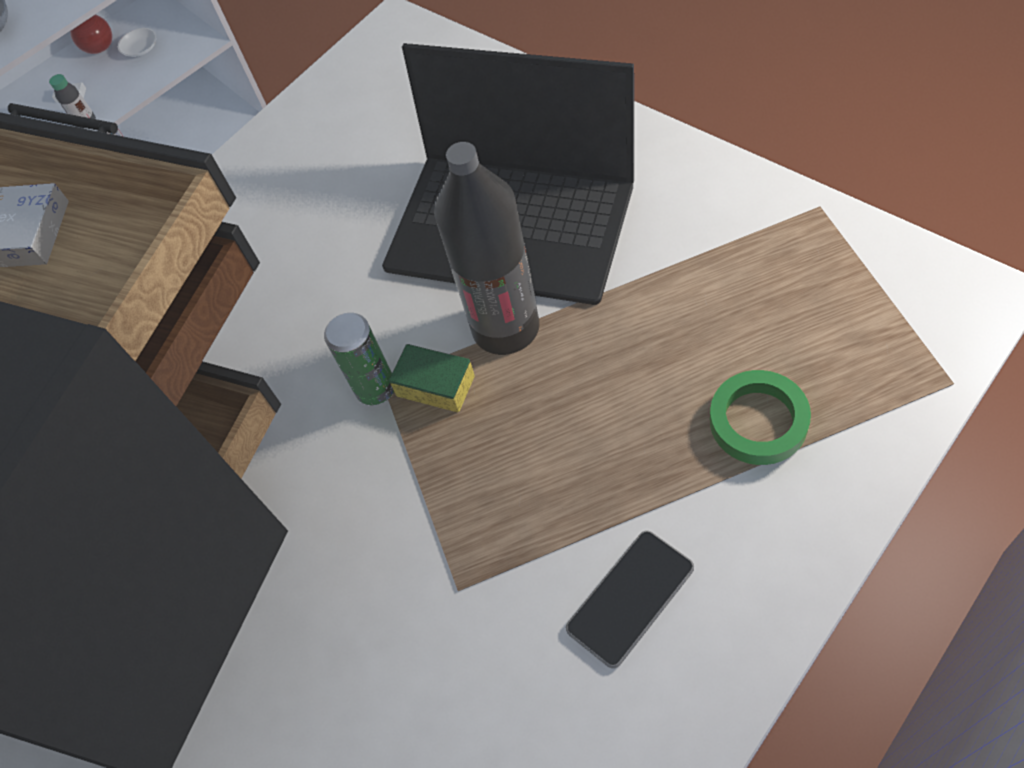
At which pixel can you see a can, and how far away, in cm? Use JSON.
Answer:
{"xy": [359, 358], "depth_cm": 109.7}

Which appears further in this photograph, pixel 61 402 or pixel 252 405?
pixel 252 405

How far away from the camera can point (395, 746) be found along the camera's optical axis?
38.78 inches

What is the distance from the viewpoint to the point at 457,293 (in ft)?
4.148

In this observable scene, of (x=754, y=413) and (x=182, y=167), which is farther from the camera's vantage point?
(x=754, y=413)

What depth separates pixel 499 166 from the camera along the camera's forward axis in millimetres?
1346

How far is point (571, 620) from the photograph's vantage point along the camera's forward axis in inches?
40.05

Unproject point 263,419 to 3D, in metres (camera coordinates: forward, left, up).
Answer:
(1.067, 0.275, -0.039)

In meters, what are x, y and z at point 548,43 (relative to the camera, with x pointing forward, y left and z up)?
(2.500, -0.095, 0.884)

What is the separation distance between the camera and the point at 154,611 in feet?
2.983

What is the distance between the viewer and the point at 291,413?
120.6 centimetres

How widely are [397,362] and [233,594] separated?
32.8cm

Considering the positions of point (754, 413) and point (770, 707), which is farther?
point (754, 413)

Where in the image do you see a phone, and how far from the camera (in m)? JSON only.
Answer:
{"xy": [629, 599], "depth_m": 1.020}

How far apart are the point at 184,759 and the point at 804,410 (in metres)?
0.767

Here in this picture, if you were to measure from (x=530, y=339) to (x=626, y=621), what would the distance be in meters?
0.372

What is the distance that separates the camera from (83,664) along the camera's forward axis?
32.62 inches

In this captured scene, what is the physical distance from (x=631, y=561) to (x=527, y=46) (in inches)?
71.49

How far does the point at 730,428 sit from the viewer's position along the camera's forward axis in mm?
1083
